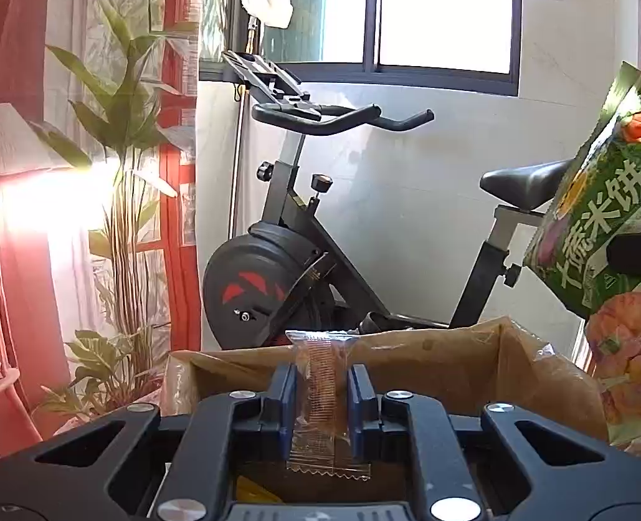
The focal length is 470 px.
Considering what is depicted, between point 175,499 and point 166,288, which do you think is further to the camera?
point 166,288

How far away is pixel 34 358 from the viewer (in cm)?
75.6

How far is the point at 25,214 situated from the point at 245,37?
1185 millimetres

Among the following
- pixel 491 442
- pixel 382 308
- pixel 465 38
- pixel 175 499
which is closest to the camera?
pixel 175 499

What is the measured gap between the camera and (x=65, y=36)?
26.27 inches

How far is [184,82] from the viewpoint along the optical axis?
0.939m

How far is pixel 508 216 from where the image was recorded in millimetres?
951

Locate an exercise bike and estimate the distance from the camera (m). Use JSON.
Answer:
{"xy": [303, 247], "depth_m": 1.250}

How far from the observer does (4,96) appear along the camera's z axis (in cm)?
60.1

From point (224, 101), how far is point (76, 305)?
922mm

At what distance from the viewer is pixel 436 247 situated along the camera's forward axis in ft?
4.423

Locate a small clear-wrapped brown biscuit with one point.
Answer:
(323, 391)

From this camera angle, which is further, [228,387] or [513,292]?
[513,292]

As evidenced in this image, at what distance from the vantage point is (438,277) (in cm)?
136.4

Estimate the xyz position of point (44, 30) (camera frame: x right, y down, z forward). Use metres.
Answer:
(-0.474, -0.398, 0.628)

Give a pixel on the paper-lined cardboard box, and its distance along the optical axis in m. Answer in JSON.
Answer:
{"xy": [451, 359], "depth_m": 0.392}

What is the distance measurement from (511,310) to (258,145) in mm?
984

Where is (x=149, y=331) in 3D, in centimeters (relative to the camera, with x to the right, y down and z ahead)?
(-39.0, 16.2, 100.8)

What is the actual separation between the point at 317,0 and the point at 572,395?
163.5cm

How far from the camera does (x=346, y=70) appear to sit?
1474 mm
